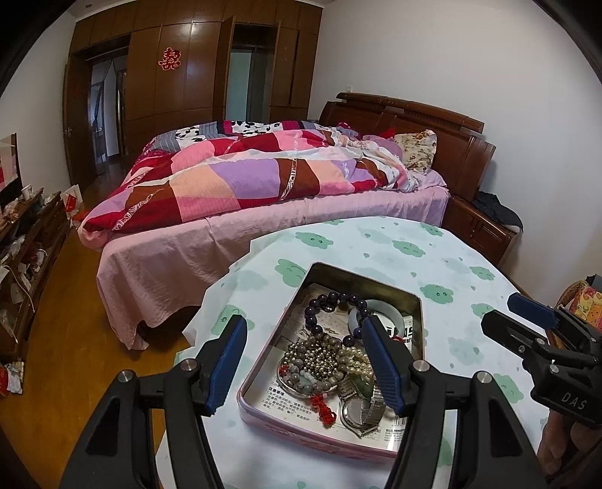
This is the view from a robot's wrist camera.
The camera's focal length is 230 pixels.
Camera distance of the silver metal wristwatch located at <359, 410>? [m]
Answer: About 0.175 metres
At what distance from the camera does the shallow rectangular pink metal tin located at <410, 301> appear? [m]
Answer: About 0.267 metres
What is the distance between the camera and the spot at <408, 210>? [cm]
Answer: About 114.3 centimetres
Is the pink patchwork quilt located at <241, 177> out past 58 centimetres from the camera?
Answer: Yes
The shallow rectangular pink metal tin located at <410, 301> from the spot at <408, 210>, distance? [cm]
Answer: About 102.8 centimetres
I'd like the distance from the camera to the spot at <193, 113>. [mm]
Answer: About 2260 millimetres
